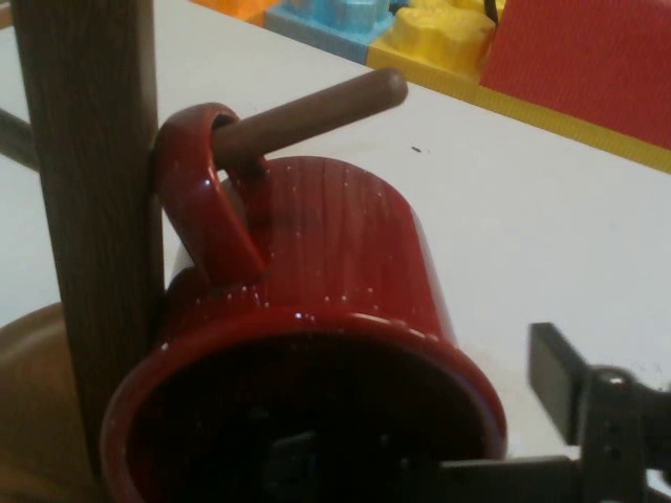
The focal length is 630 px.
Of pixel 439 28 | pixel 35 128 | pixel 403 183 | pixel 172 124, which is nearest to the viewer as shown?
pixel 35 128

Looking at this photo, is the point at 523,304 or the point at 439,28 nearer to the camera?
the point at 523,304

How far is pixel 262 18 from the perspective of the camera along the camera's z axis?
82.8 centimetres

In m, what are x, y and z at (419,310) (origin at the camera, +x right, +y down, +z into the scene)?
(0.020, 0.014, 0.150)

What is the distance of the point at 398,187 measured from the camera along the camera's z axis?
41.3cm

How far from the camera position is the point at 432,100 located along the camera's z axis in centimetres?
51.1

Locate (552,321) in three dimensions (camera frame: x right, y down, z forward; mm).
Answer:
(115, 38, 341)

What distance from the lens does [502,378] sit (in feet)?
1.002

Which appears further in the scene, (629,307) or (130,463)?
(629,307)

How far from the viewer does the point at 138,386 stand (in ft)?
0.469

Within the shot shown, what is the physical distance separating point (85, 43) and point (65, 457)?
0.541 feet

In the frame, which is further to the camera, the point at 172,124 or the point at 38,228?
the point at 38,228

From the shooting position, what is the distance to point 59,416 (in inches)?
9.55

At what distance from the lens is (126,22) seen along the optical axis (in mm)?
125

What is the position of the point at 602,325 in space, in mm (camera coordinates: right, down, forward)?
(143, 40, 345)

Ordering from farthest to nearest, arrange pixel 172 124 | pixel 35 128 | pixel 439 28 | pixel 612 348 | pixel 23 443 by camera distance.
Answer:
pixel 439 28 > pixel 612 348 > pixel 23 443 > pixel 172 124 > pixel 35 128

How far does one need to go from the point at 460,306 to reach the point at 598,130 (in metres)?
0.495

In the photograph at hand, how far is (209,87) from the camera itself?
1.541ft

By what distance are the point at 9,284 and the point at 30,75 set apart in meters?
0.205

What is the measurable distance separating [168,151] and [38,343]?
15.2cm

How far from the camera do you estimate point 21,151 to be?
0.499ft

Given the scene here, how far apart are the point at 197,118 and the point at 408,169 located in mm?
287

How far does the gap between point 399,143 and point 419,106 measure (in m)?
0.062
